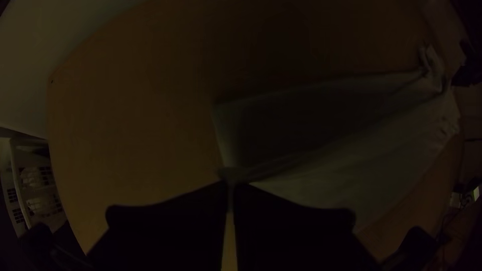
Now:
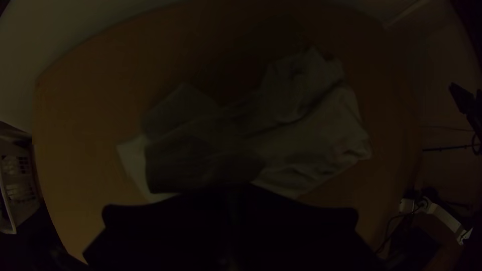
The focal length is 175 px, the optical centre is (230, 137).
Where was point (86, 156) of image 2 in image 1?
[128, 173]
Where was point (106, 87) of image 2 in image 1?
[153, 67]
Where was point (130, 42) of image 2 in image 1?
[183, 9]
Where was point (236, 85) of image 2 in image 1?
[342, 66]
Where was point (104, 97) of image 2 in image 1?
[152, 82]
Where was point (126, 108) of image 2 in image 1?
[194, 95]
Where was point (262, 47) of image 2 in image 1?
[351, 24]
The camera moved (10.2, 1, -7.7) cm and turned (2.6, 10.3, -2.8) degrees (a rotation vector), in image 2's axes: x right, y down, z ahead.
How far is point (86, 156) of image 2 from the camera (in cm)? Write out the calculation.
In image 1: (128, 173)
Lens distortion: too large to triangulate
Depth: about 22.4 cm
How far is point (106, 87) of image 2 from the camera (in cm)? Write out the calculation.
In image 1: (153, 67)
Lens distortion: too large to triangulate
Depth: about 24.2 cm
